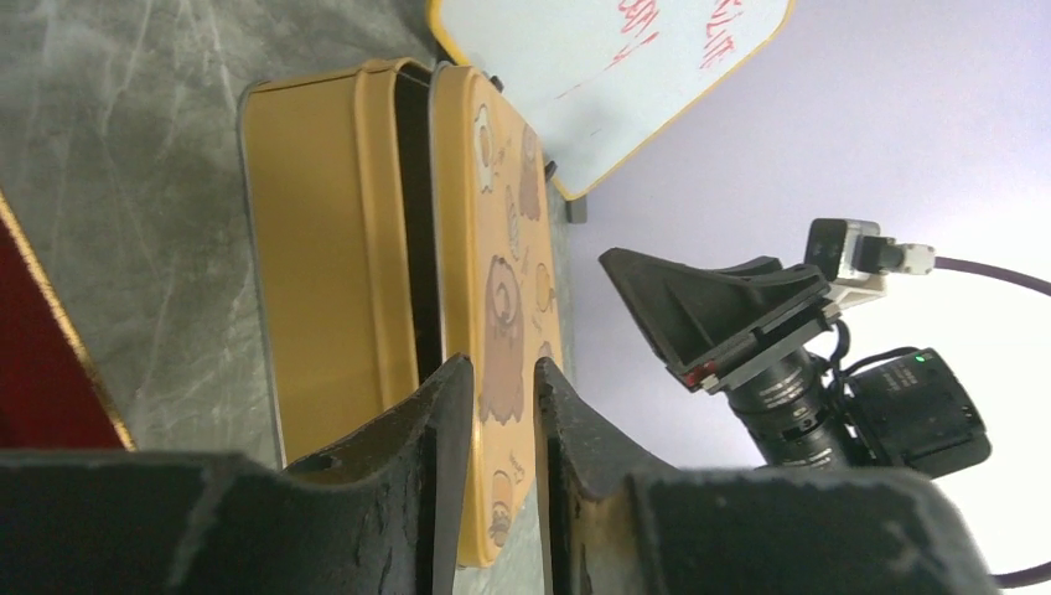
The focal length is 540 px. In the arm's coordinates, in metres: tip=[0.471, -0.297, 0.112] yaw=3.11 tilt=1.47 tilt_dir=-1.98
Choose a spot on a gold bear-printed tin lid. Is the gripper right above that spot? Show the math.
Gold bear-printed tin lid: pixel (491, 192)
Going straight down, the gripper lands at: (231, 373)
Gap right in the image ~ 0.026 m
Gap up in the image ~ 0.068 m
Image right, in the arm's axes = (cos(yaw), sin(yaw)) = (cos(3.11), sin(3.11)) = (-1.000, 0.032)
Image up, in the arm's axes = (-sin(yaw), cos(yaw)) = (-0.032, -1.000)
Move = gap right * image right + gap up * image up = 0.026 * (-1.000, 0.032) + 0.068 * (-0.032, -1.000) = (-0.028, -0.067) m
Target = tip + move = (0.471, -0.297) + (-0.028, -0.067) = (0.443, -0.364) m
Distance to move = sqrt((-0.028)**2 + (-0.067)**2) = 0.073 m
Lined up (within 0.02 m)? 0.073 >= 0.02, so no
